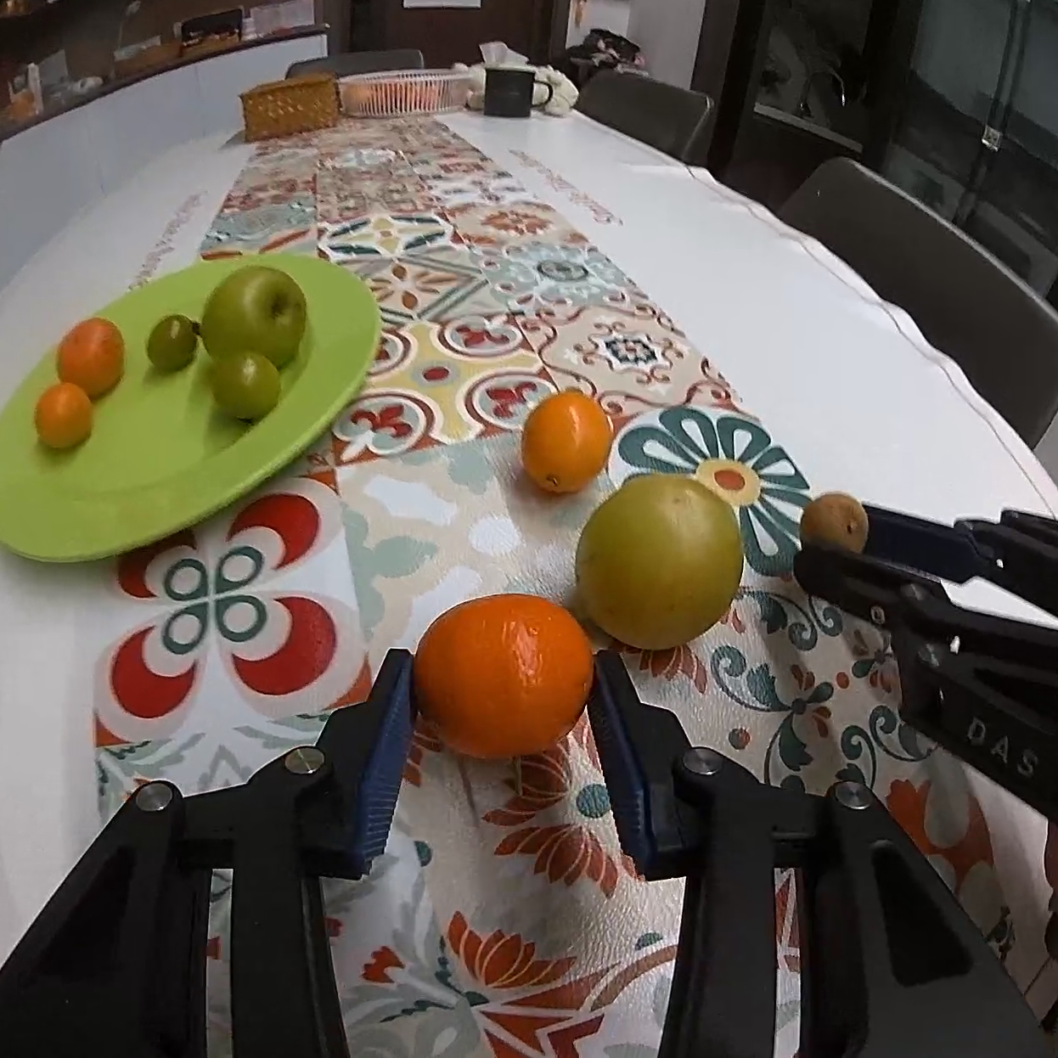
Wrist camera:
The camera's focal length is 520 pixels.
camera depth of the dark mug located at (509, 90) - 25.2 inches
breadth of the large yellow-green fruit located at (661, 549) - 1.9 inches
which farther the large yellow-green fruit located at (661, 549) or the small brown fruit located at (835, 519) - the small brown fruit
